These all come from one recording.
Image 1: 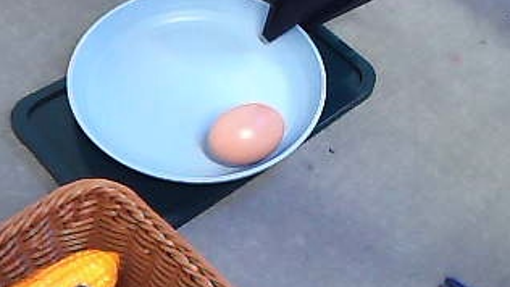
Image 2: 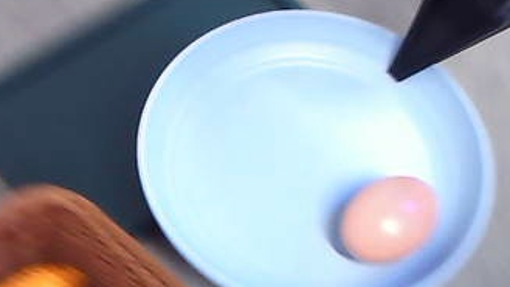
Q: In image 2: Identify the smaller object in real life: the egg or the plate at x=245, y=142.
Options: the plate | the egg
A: the egg
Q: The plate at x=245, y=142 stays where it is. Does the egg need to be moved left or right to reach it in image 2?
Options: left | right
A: left
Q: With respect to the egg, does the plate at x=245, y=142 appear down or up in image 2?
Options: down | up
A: up
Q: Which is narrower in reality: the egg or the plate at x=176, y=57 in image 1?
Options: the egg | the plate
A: the egg
